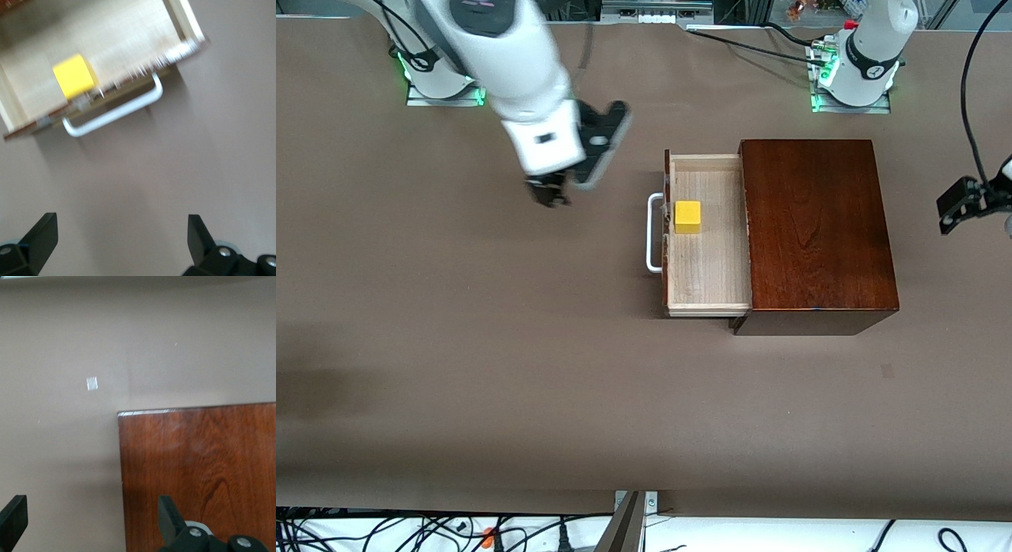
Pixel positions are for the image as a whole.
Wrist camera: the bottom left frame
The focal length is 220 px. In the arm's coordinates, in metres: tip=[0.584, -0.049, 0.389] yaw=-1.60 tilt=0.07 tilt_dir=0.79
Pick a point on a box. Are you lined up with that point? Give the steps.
Box: at (203, 471)
Spot straight below the gripper: (111, 435)
Offset right in the picture ≈ 0.149 m
Offset up in the picture ≈ -0.034 m
Picture right, in the arm's axes = (cos(yaw), sin(yaw)) = (cos(-1.60), sin(-1.60)) = (-0.029, -1.000)
Picture up, in the arm's axes = (-sin(yaw), cos(yaw)) = (1.000, -0.029)
Move = offset right × picture right + offset up × picture up = 0.149 × (-0.029, -1.000) + (-0.034) × (1.000, -0.029) = (-0.038, -0.148) m
New position = tip + move = (0.584, -0.049) + (-0.038, -0.148) = (0.546, -0.197) m
Distance to move = √((-0.038)² + (-0.148)²) = 0.153 m
Lined up (within 0.02 m)? 0.153 ≥ 0.02, so no
